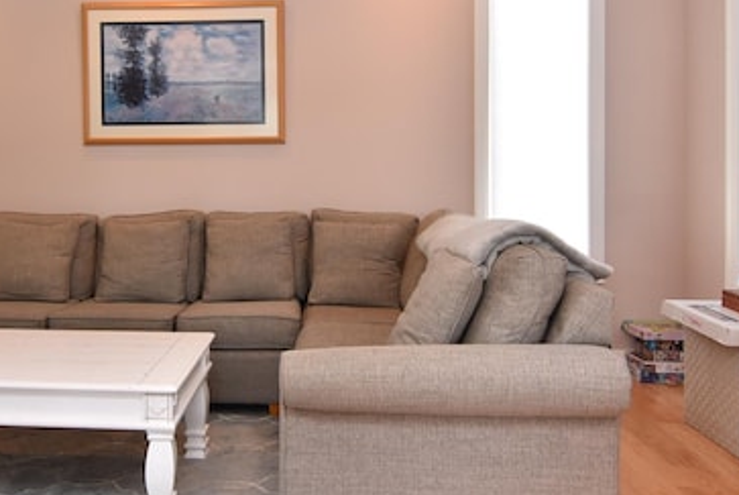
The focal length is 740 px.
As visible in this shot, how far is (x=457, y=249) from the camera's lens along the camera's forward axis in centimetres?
240

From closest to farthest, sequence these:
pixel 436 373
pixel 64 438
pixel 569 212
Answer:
1. pixel 436 373
2. pixel 64 438
3. pixel 569 212

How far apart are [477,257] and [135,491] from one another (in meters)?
1.45

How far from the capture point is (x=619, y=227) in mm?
4413

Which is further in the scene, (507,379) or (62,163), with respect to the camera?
(62,163)

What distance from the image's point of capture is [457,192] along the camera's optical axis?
431cm

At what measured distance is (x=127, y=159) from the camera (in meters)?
4.15

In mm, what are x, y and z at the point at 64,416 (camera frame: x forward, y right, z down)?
(2279, -958, 529)

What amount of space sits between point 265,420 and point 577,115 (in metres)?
2.40

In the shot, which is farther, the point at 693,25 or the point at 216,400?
the point at 693,25

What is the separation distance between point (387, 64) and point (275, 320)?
166cm

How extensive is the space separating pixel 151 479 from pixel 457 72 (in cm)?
284

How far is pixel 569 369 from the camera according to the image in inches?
81.3

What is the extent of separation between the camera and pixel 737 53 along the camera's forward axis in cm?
381

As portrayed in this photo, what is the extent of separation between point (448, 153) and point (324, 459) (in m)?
2.51

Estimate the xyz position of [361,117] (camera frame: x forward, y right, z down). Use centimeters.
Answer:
(422, -5, -75)

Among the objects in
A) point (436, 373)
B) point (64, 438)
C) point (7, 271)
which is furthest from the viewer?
point (7, 271)

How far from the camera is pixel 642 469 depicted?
10.1 ft

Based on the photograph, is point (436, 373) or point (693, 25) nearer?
point (436, 373)

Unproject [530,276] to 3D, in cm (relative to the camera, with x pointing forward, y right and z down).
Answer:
(224, 46, 8)

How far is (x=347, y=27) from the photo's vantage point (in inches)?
164

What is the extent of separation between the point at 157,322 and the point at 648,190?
9.21ft

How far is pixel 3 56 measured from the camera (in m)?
4.02
